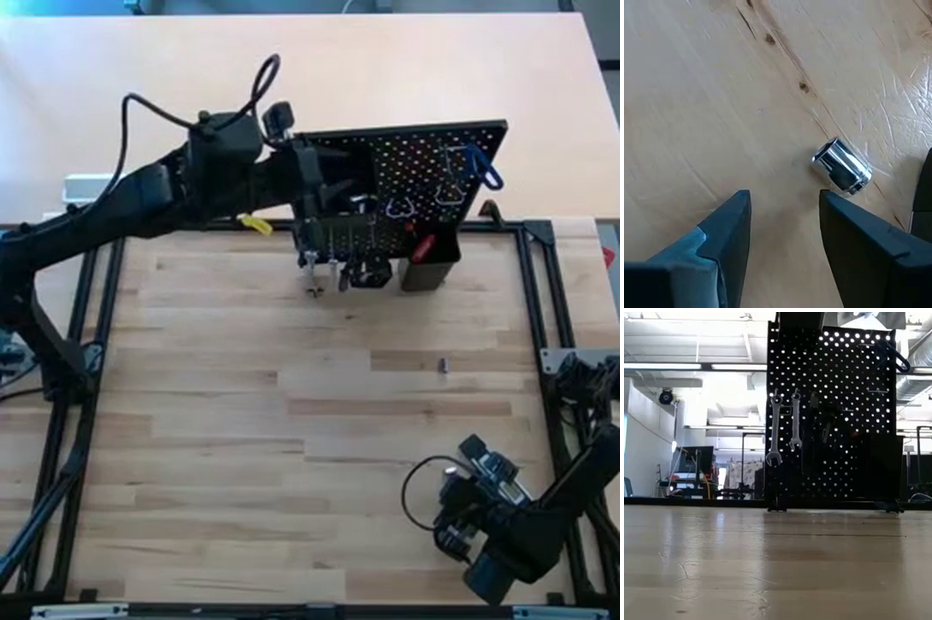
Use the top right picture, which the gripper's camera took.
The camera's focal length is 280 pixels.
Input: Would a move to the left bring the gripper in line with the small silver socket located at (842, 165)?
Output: No
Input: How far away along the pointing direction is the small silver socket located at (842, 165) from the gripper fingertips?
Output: Approximately 0.010 m
